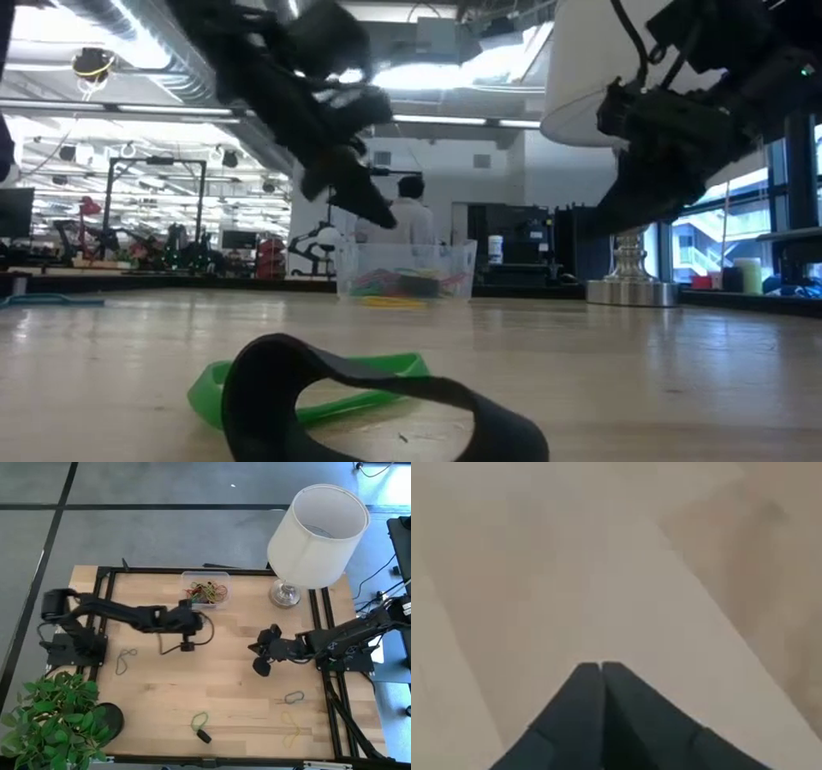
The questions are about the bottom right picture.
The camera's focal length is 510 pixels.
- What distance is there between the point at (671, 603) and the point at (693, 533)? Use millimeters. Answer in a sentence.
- The real-world distance between the point at (671, 603) and the point at (693, 533) is approximately 35 millimeters.
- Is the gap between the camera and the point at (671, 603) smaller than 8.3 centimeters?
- no
